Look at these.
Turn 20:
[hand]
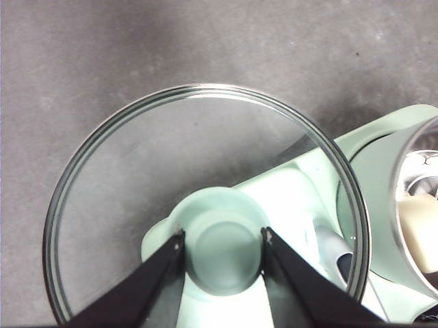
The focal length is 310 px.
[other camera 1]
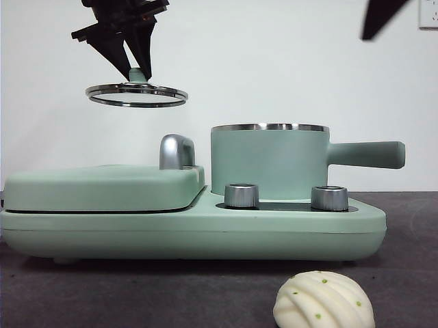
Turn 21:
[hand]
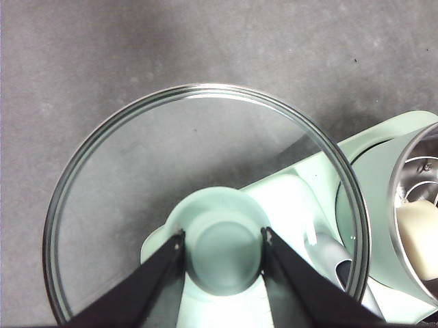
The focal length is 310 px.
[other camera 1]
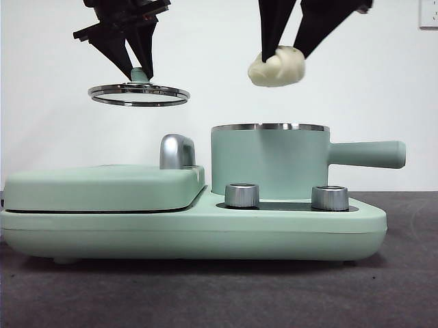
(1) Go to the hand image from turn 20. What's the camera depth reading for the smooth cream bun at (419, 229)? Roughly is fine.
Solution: about 0.25 meters
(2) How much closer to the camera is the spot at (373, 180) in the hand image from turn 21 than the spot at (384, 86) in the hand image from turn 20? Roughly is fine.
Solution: 0.13 meters
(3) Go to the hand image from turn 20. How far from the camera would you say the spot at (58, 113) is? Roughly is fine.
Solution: about 0.35 meters
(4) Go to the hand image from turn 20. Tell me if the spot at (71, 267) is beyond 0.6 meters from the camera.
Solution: no
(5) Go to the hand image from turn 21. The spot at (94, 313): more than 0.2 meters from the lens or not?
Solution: no
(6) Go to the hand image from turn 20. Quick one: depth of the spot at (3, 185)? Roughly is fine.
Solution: about 0.33 meters
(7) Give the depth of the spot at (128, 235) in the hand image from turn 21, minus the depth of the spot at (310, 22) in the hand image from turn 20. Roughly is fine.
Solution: -0.05 meters
